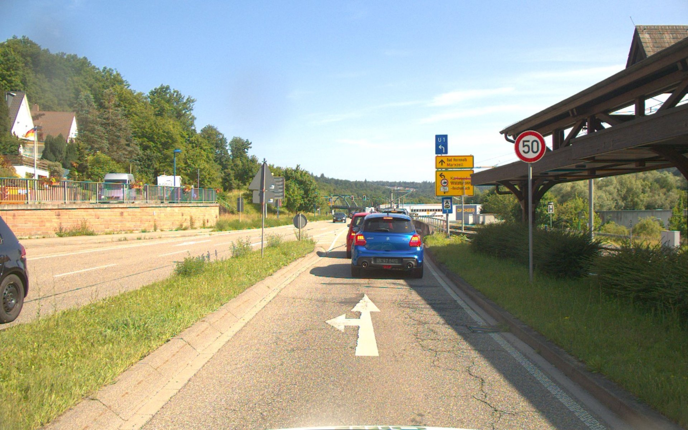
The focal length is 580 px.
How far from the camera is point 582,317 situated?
297 inches

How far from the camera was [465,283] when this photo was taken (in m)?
11.7

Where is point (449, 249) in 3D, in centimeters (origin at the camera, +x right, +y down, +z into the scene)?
(330, 120, 1917)

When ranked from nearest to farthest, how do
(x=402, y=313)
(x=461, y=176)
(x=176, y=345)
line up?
(x=176, y=345), (x=402, y=313), (x=461, y=176)

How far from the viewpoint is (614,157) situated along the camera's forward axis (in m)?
13.3

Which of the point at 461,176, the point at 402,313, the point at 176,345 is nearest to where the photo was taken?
the point at 176,345

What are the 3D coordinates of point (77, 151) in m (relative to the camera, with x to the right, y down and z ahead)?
(-32.80, -6.94, 69.79)

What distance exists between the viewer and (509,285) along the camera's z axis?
10567mm

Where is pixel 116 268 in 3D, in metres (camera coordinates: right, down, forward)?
(-5.72, 1.34, 14.18)

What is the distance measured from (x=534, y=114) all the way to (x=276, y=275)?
9.96 meters

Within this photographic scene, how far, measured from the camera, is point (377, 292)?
10.7 m

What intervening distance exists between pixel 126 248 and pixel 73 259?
436 centimetres

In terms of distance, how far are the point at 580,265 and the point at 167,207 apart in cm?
2833

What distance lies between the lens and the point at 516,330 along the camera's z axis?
24.8ft

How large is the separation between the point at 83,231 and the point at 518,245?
2044cm

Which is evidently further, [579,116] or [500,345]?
[579,116]

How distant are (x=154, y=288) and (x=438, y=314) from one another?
4631 millimetres

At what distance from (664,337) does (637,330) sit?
2.38 ft

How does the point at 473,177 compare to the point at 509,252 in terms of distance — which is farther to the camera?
the point at 473,177

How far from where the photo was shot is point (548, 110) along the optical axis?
55.9 feet

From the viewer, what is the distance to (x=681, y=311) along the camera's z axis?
7378mm

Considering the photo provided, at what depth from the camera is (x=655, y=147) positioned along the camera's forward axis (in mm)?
10959

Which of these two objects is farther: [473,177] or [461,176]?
[461,176]
